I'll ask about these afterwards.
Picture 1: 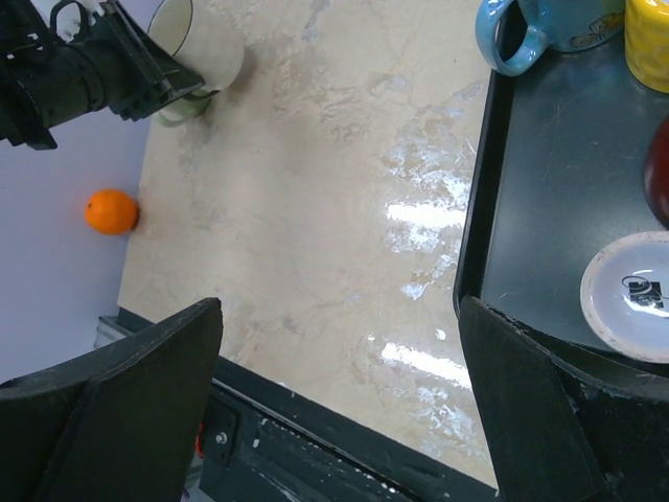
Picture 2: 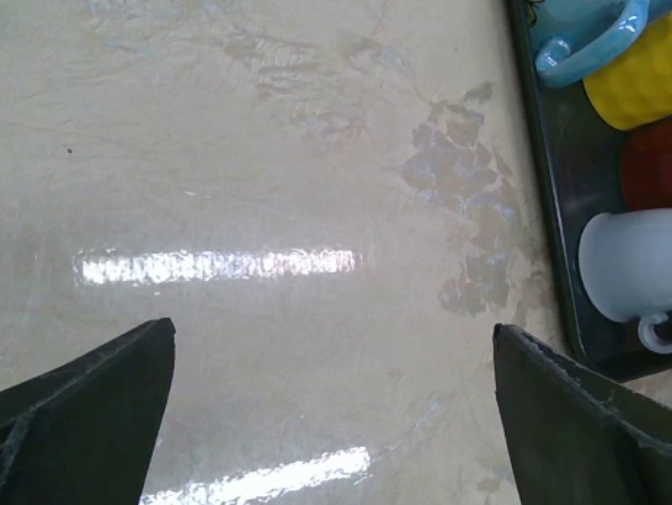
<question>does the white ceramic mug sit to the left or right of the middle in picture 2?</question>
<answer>Right</answer>
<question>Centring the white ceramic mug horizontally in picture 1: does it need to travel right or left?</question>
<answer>Right</answer>
